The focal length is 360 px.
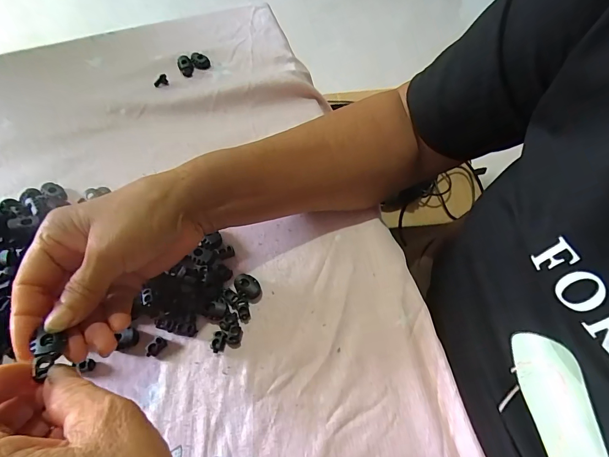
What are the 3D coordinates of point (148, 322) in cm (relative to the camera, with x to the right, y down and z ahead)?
(-12.5, 7.5, 28.9)

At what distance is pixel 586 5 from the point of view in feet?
0.592

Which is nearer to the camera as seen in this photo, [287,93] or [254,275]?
[254,275]

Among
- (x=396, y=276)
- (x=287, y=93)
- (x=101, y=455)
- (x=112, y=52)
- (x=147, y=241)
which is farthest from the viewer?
(x=112, y=52)

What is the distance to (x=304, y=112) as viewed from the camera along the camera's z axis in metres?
0.404

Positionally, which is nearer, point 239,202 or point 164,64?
point 239,202

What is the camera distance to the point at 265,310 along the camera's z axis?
0.293 metres

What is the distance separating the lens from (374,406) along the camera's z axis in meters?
0.257

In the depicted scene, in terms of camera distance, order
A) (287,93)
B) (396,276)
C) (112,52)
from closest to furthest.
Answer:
1. (396,276)
2. (287,93)
3. (112,52)

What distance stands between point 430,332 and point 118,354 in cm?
24.0

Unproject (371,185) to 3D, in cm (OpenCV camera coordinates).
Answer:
(5.8, -3.7, 31.3)

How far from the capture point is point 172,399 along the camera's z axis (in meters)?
0.262

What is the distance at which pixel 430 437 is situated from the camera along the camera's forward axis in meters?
0.247

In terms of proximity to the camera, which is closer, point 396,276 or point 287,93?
point 396,276

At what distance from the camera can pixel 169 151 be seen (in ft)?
1.237

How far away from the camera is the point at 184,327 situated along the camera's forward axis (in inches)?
11.08

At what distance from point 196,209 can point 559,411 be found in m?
0.241

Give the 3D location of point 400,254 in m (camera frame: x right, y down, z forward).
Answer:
(0.085, 0.023, 0.320)

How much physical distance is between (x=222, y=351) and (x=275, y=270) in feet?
0.252

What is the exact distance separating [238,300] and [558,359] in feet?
0.699

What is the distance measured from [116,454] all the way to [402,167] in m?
0.273

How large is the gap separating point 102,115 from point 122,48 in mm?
126

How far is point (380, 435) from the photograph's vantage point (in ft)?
0.814
